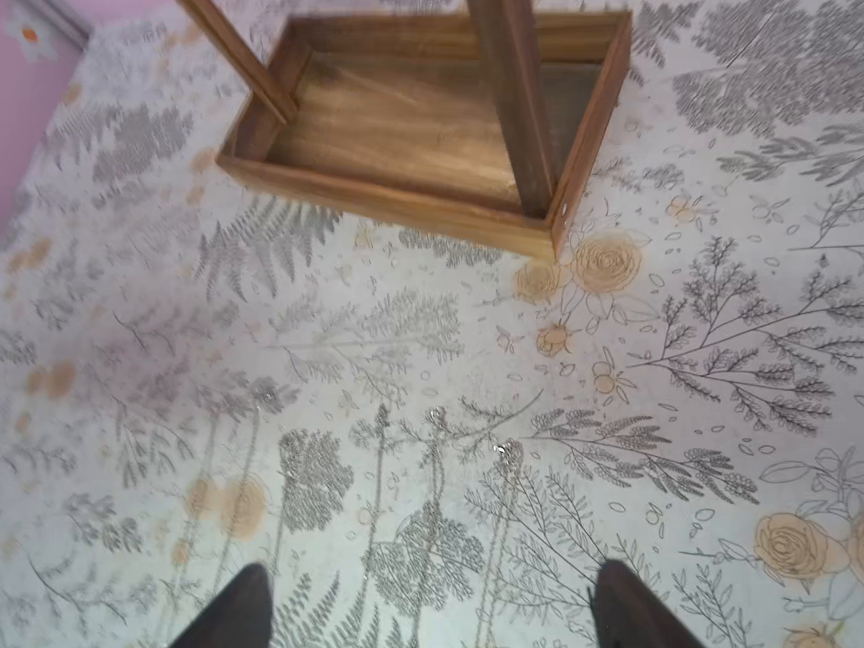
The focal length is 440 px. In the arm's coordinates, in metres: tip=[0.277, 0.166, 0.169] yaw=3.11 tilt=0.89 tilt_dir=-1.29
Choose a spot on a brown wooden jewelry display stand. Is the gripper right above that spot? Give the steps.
Brown wooden jewelry display stand: at (431, 122)
Going straight down, the gripper lands at: (535, 551)
Error right in the picture: about -0.063 m
Error up in the picture: about 0.299 m
Picture right, in the arm's axes = (cos(yaw), sin(yaw)) = (cos(3.11), sin(3.11)) = (-1.000, 0.032)
Picture up, in the arm's axes = (-sin(yaw), cos(yaw)) = (-0.032, -1.000)
Move = error right * picture right + error up * picture up = -0.063 * (-1.000, 0.032) + 0.299 * (-0.032, -1.000) = (0.053, -0.301) m
New position = tip + move = (0.277, 0.166) + (0.053, -0.301) = (0.330, -0.135) m
Distance to move = sqrt(0.053^2 + (-0.301)^2) = 0.306 m
Lined up (within 0.02 m)? 0.306 >= 0.02, so no
